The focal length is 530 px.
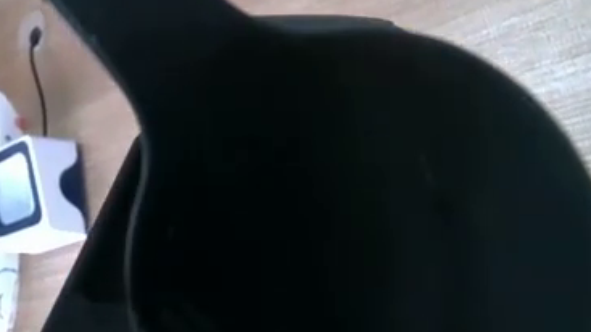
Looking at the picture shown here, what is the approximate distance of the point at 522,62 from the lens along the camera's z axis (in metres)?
0.369

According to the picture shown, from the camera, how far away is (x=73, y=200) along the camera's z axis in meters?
0.511

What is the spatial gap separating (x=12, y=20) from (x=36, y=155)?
0.278 meters

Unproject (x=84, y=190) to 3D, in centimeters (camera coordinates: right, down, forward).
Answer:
(-22.4, 2.7, 53.1)

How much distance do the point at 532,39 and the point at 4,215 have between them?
49.2cm

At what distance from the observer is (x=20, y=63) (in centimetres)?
62.9

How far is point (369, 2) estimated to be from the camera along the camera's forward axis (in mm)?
421

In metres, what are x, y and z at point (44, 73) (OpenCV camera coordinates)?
(-0.305, -0.114, 0.601)

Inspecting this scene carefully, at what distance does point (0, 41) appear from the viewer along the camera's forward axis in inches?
25.87

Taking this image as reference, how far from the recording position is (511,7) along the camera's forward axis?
14.82 inches

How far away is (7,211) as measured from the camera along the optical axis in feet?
1.654

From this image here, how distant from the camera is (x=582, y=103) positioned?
352 mm

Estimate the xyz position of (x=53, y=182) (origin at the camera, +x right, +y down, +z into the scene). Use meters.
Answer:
(-0.242, 0.017, 0.496)

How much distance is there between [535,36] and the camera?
1.208 feet

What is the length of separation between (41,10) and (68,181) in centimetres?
25.9
